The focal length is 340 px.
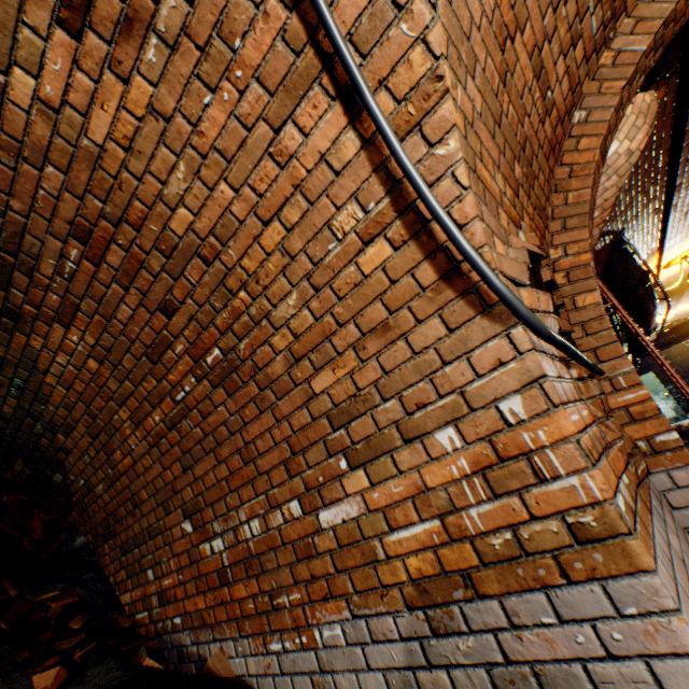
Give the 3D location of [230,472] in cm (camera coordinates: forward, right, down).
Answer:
(206, -68, 76)

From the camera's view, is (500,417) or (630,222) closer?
(500,417)

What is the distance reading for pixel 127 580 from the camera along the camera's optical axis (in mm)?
2994

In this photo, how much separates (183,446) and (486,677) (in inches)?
77.8

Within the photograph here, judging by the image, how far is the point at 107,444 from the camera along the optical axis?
2.76m

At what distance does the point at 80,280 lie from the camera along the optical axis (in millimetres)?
1981

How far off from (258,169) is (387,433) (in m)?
1.21

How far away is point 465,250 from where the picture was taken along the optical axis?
3.64 feet

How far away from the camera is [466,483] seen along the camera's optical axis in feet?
4.02

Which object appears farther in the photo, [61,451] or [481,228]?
[61,451]

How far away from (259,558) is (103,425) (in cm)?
169

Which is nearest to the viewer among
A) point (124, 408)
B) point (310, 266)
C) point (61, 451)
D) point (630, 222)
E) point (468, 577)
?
point (468, 577)

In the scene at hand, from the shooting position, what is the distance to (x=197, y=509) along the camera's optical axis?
7.55 ft

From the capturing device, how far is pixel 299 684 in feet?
5.50

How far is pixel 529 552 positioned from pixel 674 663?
37 cm

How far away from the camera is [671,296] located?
10586mm

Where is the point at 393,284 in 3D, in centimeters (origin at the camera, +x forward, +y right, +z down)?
(135, 19, -23)

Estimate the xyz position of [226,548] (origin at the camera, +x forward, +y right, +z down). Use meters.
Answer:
(2.11, -0.72, 1.25)

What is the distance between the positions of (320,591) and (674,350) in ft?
83.2

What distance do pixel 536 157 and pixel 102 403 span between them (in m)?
3.32

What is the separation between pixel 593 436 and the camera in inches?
48.1

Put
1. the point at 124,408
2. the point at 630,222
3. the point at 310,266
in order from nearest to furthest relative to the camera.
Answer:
the point at 310,266 → the point at 124,408 → the point at 630,222

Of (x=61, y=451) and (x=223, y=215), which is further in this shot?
(x=61, y=451)
